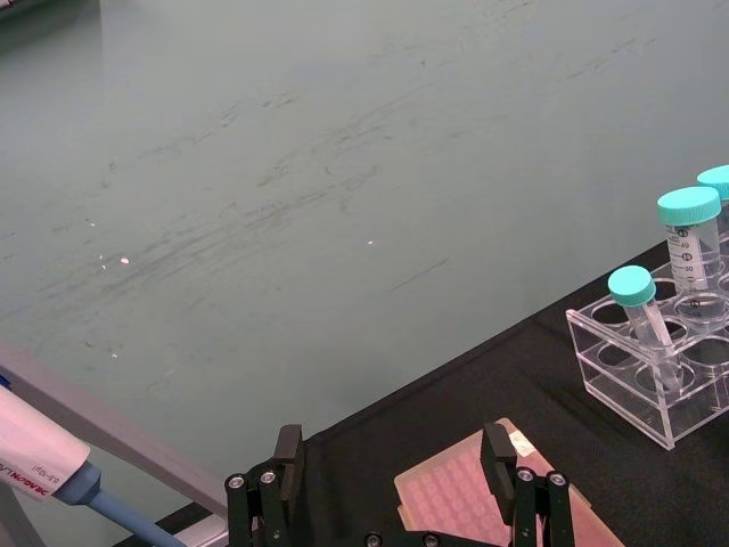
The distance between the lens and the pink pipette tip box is 354 mm.
